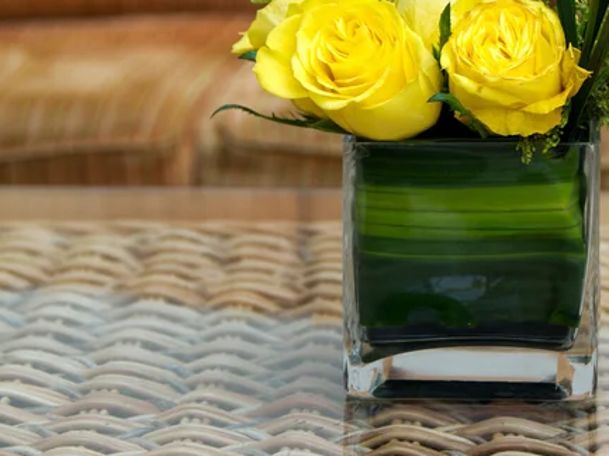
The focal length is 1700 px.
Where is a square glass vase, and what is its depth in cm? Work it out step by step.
Location: (470, 269)
Edges: (346, 145), (594, 390)
Size in pixels = sqrt((594 - 346)^2 + (390 - 145)^2) = 349 px
Actual size ≈ 14.2 cm
Distance from the camera = focal length * actual size / size in pixels = 1700 * 14.2 / 349 = 69.2 cm
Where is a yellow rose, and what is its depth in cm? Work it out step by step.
Location: (352, 64)
Edges: (276, 27), (439, 109)
Size in pixels = sqrt((439 - 276)^2 + (109 - 27)^2) = 182 px
Actual size ≈ 7.2 cm
Distance from the camera = focal length * actual size / size in pixels = 1700 * 7.2 / 182 = 67.3 cm
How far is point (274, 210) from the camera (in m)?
1.033
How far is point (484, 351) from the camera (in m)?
0.701
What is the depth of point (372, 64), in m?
0.658
